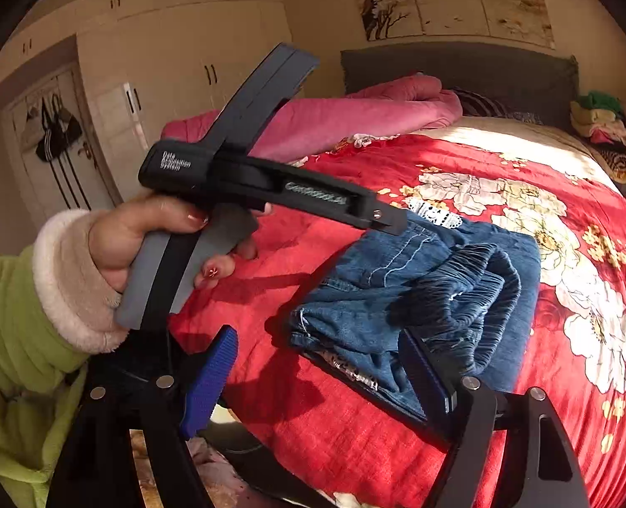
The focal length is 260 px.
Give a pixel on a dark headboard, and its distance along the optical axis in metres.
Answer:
(458, 68), 1.347 metres

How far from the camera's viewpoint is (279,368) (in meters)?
0.200

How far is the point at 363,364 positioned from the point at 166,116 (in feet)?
7.878

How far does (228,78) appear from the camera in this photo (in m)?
1.977

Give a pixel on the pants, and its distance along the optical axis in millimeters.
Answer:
(425, 290), 170 millimeters

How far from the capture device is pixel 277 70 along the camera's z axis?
116mm

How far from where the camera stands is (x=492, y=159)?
20.10 inches

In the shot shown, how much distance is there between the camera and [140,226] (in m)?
0.126

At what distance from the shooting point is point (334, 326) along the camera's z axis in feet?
0.593

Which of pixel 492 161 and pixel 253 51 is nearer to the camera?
pixel 492 161

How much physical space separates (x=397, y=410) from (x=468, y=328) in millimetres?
76

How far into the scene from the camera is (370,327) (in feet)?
0.575

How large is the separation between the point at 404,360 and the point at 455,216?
0.218 metres

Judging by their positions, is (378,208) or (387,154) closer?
(378,208)

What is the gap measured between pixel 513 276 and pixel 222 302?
0.951 feet

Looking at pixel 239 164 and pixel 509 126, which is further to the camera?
pixel 509 126

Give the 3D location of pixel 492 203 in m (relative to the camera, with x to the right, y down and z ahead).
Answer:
(0.286, -0.083, 0.334)

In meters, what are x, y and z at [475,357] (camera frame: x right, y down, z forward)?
(0.114, 0.072, 0.144)

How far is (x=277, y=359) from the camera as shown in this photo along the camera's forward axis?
0.677 ft
